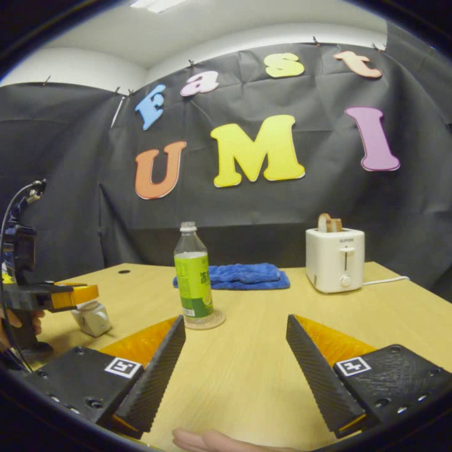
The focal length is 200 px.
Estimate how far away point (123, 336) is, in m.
0.272
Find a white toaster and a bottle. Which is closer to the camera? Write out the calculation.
White toaster: pixel (333, 248), depth: about 40.7 cm
Bottle: pixel (191, 262), depth: about 32.8 cm
Compare the depths: 32.8 < 40.7
Closer to the camera: bottle
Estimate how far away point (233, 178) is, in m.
0.759
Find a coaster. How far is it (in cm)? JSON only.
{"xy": [216, 317], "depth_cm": 36.4}
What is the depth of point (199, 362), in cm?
22.2
